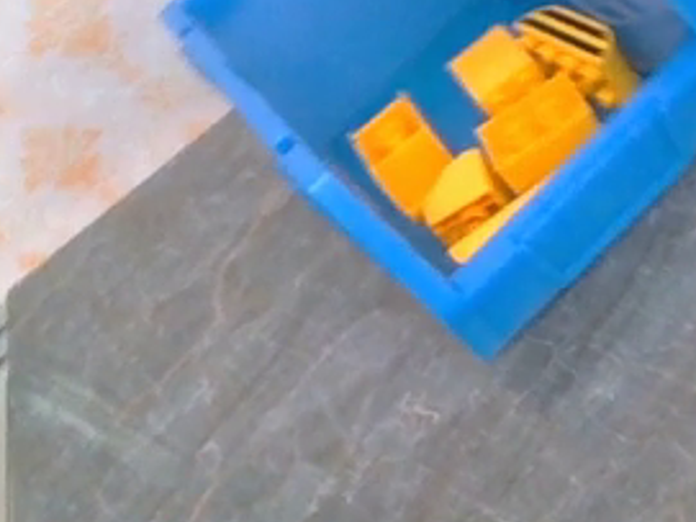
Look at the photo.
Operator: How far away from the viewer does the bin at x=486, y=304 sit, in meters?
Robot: About 0.369 m from the camera.
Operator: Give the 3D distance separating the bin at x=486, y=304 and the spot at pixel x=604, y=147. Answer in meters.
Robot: Approximately 0.072 m.
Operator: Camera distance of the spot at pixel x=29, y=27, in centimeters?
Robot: Roughly 62.1 cm from the viewpoint.
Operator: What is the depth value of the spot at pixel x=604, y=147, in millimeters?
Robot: It's roughly 360 mm from the lens.
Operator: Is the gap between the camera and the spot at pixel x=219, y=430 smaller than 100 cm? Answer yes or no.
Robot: Yes.
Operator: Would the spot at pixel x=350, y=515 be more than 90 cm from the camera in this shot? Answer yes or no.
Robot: No.
